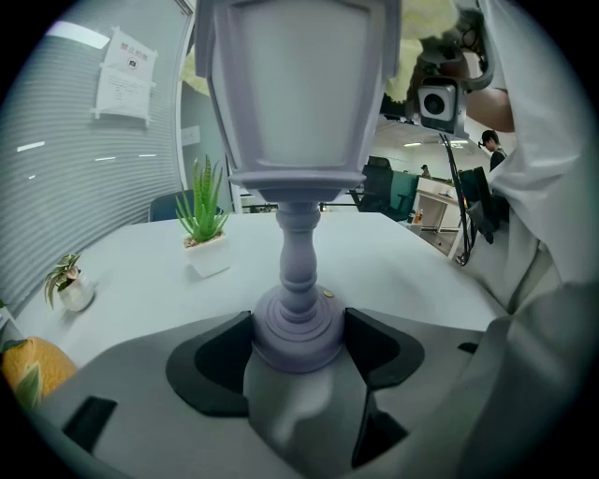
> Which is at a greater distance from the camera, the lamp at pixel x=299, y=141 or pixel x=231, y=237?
Pixel x=231, y=237.
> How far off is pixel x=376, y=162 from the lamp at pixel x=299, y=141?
236.9 centimetres.
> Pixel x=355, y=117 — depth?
4.3 centimetres.
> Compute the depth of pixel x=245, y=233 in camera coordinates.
27.1 centimetres.
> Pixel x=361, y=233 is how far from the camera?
27.5 centimetres.
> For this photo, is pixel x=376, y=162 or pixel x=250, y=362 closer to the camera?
Pixel x=250, y=362.
